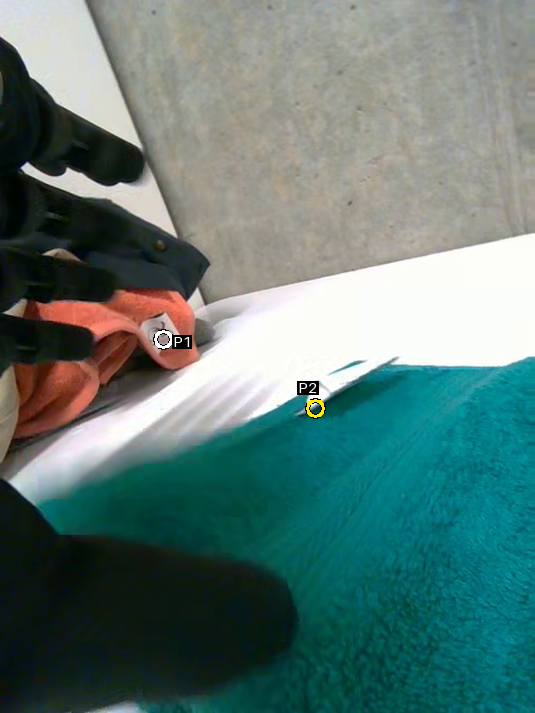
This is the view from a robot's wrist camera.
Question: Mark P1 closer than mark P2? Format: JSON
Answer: {"answer": false}

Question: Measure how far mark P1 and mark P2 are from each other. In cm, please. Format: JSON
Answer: {"answer_cm": 21.7}

